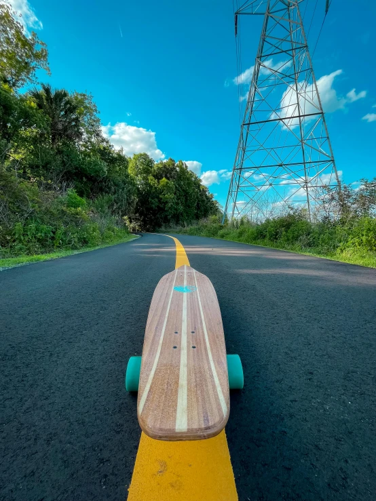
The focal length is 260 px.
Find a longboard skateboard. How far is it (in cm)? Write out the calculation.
Pixel: (183, 361)
Endpoints: (182, 438), (186, 266)
Size in pixels = sqrt((186 - 182)**2 + (438 - 266)**2) = 172 px
Actual size ~ 37.3 cm
Distance from the camera = focal length * actual size / size in pixels = 260 * 37.3 / 172 = 56.4 cm
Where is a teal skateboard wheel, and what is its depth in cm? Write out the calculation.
Pixel: (133, 373)
Endpoints: (131, 390), (135, 356)
Size in pixels = sqrt((135 - 131)**2 + (390 - 356)**2) = 34 px
Actual size ~ 7.7 cm
Distance from the camera = focal length * actual size / size in pixels = 260 * 7.7 / 34 = 58.9 cm
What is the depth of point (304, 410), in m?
0.561
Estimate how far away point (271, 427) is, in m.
0.532
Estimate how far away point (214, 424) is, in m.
0.465
